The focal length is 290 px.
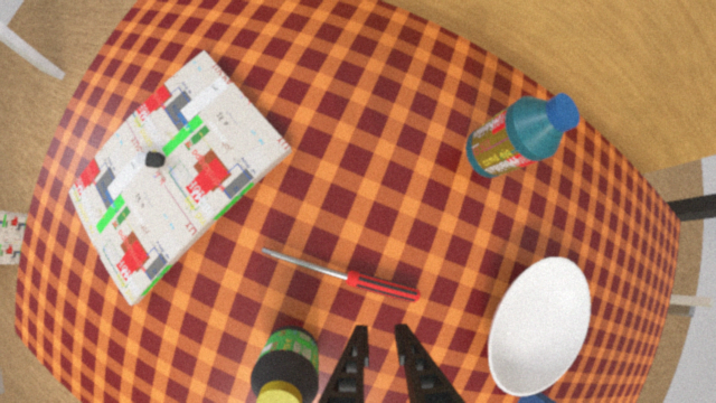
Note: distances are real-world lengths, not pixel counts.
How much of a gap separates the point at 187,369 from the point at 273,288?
146mm

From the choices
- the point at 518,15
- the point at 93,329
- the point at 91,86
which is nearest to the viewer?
the point at 93,329

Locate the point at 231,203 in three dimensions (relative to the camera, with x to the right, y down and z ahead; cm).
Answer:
(-12.2, 0.2, 25.9)

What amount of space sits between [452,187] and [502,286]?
13.0 centimetres

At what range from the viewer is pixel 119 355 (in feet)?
0.733

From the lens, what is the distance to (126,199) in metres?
0.236

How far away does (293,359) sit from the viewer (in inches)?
7.23

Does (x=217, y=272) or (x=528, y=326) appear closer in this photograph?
(x=217, y=272)

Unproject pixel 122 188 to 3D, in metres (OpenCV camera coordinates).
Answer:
(-0.253, -0.014, 0.236)

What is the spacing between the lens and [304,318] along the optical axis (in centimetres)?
26.3

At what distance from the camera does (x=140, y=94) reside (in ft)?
0.872

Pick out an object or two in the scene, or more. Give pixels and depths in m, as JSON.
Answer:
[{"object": "plug", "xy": [150, 159], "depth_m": 0.233}, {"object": "bottle", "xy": [286, 367], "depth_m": 0.176}, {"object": "book", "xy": [190, 179], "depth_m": 0.249}, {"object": "screwdriver", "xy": [356, 279], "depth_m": 0.260}, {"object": "bowl", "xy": [538, 327], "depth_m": 0.290}]

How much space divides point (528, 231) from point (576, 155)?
158 millimetres

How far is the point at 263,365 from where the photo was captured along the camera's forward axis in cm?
17.7

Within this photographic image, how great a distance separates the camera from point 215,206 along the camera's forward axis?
0.250 m

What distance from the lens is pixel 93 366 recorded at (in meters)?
0.213

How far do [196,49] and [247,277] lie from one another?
27.8 cm

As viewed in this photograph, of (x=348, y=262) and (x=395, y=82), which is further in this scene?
(x=395, y=82)
